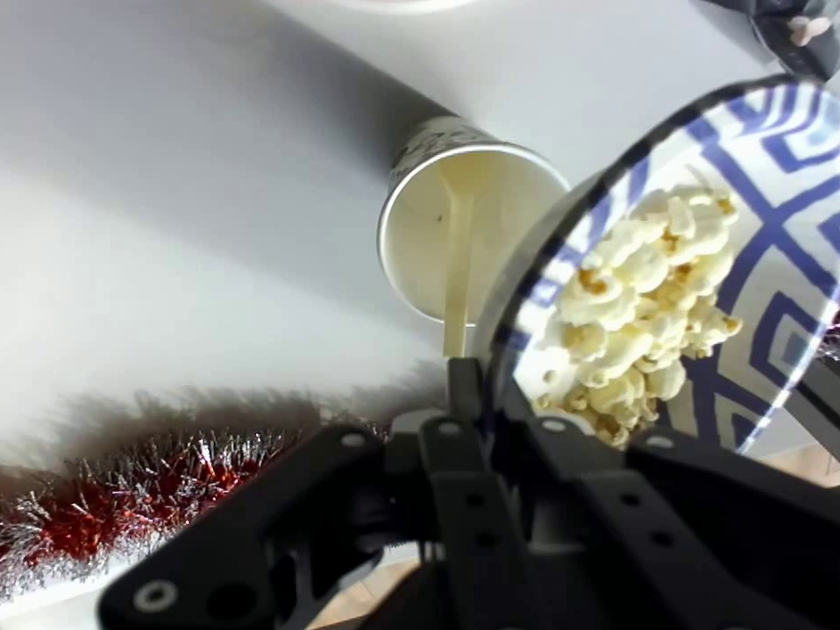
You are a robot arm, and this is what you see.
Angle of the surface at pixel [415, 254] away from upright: 30 degrees
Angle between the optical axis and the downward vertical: 30 degrees
